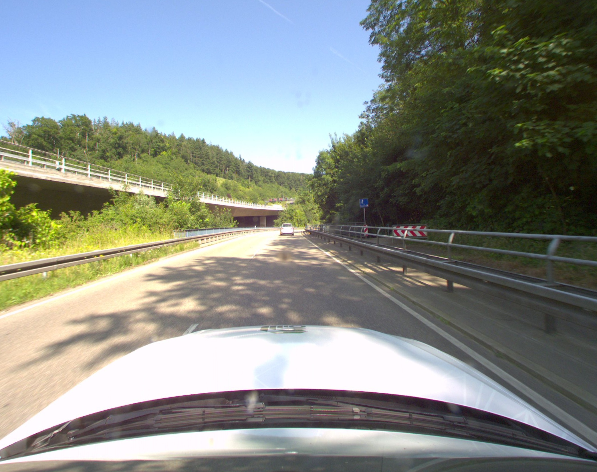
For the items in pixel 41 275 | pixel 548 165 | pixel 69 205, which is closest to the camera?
pixel 41 275

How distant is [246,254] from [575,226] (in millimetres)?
11409

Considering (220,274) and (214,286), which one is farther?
(220,274)

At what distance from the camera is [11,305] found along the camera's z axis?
4.89 meters

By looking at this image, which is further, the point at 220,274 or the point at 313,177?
the point at 313,177

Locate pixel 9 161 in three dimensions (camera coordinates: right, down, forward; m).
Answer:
(-17.36, -4.40, 15.18)

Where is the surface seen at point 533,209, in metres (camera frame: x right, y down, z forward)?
(6.49, -0.74, 8.21)

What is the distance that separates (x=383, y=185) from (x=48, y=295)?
20142mm

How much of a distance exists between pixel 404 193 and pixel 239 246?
462 inches

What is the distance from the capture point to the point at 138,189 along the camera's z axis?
23.6 m

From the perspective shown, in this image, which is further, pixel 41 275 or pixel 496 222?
pixel 496 222

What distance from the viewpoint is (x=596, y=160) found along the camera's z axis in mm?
6046

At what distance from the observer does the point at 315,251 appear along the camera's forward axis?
47.6 ft

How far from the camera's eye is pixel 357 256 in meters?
11.3

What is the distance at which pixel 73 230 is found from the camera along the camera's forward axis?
48.6ft

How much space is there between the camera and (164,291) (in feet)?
19.9

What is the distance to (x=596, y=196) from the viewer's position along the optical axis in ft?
29.4

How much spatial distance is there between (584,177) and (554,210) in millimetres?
1573

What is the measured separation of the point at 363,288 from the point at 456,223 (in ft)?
35.2

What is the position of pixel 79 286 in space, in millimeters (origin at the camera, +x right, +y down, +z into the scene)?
(-5382, 1232, 6507)

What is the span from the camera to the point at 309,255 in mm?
12849

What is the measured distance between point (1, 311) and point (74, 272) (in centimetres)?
272

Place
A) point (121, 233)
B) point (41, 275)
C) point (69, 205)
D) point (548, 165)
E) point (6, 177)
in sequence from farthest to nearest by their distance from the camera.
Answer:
point (69, 205), point (121, 233), point (6, 177), point (548, 165), point (41, 275)
